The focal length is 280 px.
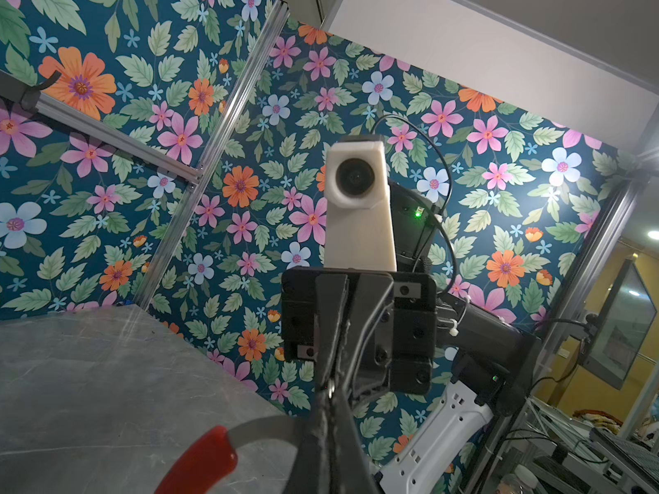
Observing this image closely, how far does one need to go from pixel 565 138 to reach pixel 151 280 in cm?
118.1

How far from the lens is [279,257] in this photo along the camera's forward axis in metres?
0.80

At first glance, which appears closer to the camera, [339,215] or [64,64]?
[339,215]

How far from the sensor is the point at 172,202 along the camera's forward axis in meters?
0.81

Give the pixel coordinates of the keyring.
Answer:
(209, 455)

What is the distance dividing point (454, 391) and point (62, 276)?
0.83 meters

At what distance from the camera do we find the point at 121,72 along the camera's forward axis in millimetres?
548

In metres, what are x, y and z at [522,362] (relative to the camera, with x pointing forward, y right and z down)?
(0.386, 0.273, 0.154)

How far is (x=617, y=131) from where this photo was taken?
735 mm

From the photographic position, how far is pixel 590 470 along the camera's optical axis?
0.57 metres

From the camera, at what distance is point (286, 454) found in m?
0.59

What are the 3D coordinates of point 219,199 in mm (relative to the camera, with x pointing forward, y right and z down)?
(847, -335, -135)

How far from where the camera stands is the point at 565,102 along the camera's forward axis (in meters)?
0.76

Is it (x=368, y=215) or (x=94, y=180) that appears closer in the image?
(x=368, y=215)

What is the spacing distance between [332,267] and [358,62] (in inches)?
30.93

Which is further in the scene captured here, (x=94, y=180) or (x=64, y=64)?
(x=94, y=180)

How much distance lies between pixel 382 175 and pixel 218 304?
78.5 centimetres

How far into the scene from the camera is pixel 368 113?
774 millimetres
